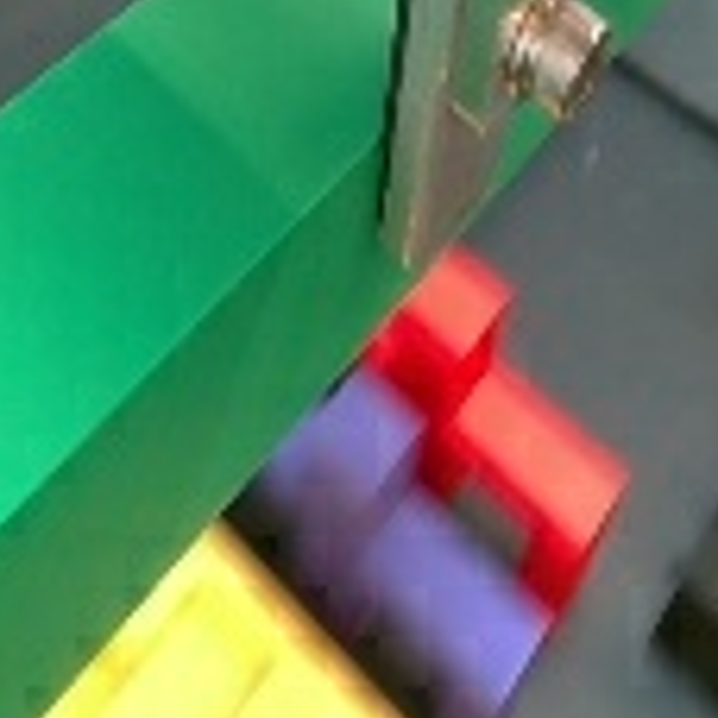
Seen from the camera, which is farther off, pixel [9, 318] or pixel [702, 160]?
Pixel [702, 160].
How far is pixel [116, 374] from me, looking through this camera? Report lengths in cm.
12.1 cm.
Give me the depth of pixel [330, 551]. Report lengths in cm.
37.8 cm.
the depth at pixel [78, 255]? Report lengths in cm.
12.8 cm.
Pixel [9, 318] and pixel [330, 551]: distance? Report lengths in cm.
26.5 cm.
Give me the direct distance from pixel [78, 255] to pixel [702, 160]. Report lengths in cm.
50.8 cm.
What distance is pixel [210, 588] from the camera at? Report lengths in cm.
37.6 cm.
